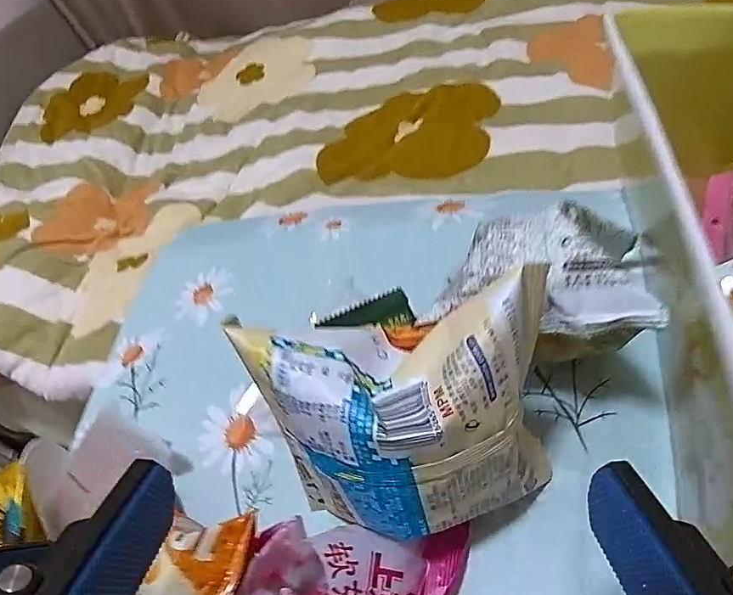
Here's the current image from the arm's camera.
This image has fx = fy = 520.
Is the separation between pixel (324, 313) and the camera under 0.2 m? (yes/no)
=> no
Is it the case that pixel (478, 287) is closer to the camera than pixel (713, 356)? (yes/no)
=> no
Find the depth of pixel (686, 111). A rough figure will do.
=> 0.28 m
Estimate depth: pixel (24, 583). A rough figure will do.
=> 0.06 m
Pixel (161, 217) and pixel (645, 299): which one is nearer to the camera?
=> pixel (645, 299)
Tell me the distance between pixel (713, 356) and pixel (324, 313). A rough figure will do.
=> 0.25 m
